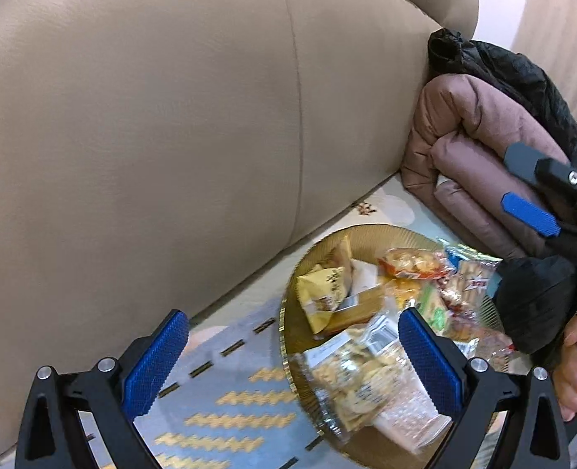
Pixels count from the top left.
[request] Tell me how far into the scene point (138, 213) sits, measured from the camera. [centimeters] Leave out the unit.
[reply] 15.4
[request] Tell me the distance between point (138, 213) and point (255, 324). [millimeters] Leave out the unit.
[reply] 159
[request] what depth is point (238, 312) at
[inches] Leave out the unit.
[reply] 10.1
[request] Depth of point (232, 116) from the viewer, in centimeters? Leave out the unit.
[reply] 17.0
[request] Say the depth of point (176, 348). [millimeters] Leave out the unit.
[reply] 94
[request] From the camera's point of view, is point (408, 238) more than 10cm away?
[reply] Yes
